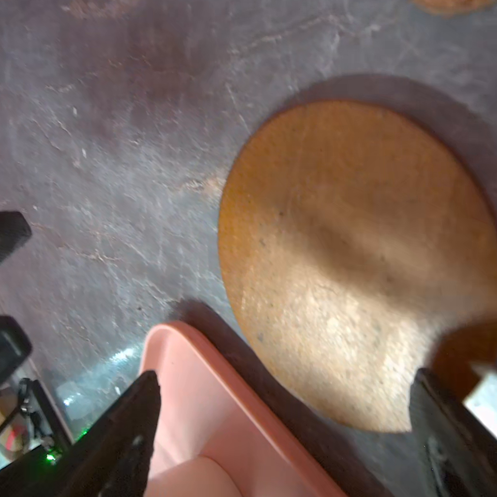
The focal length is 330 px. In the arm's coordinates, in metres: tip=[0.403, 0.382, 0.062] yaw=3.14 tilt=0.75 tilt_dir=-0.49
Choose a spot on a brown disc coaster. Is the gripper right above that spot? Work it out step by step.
Brown disc coaster: pixel (359, 255)
Spot straight below the gripper: (332, 343)
Error right in the image ≈ 0.010 m
Error up in the image ≈ 0.032 m
Image right, in the arm's axes = (cos(yaw), sin(yaw)) = (cos(3.14), sin(3.14)) = (-1.000, 0.002)
Image up, in the arm's axes = (-sin(yaw), cos(yaw)) = (-0.002, -1.000)
Move = error right × image right + error up × image up = 0.010 × (-1.000, 0.002) + 0.032 × (-0.002, -1.000) = (-0.010, -0.032) m
Target = tip + move = (0.403, 0.382) + (-0.010, -0.032) = (0.393, 0.350) m
Length of the move = √((-0.010)² + (-0.032)²) = 0.034 m
Lined up (within 0.02 m)? 0.034 ≥ 0.02, so no
